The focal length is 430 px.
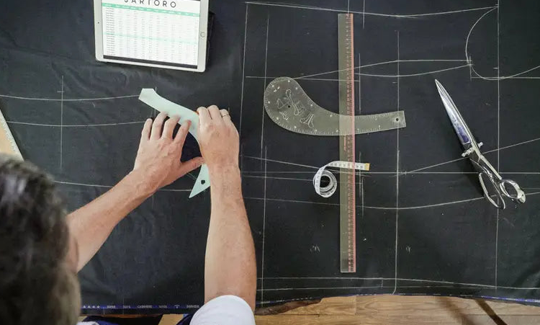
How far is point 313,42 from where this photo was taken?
50.7 inches

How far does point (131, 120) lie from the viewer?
1.26 metres

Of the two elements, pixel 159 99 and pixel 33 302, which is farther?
pixel 159 99

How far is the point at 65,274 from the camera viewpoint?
0.60 meters

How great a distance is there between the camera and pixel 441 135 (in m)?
1.28

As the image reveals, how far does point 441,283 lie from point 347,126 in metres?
0.53

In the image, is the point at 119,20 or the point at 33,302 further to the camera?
the point at 119,20

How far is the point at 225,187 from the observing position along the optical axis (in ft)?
3.94

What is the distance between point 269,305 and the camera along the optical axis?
1254 mm

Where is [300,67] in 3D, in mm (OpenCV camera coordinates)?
(90, -282, 1284)

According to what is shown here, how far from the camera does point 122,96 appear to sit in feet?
4.15

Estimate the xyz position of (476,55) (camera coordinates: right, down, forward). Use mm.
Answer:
(606, -316, 1288)

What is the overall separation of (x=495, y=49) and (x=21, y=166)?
1271 mm

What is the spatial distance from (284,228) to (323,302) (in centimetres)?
30

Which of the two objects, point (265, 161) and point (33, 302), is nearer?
point (33, 302)

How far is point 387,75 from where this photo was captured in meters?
1.28

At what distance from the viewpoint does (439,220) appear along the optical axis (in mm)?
1270

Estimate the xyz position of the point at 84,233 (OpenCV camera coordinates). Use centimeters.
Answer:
(-50, 19, 116)

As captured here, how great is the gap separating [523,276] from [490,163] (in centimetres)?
34

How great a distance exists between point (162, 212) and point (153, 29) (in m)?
0.53

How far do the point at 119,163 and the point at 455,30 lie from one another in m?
1.06
